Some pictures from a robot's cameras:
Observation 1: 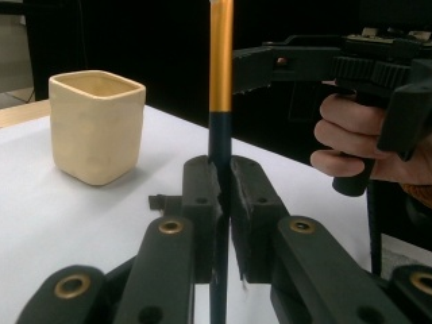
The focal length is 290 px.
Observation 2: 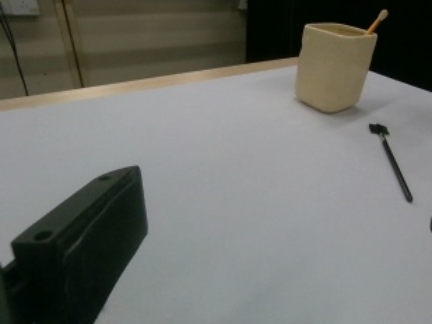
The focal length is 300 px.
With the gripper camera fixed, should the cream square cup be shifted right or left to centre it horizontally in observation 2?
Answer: left
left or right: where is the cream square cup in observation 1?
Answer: left
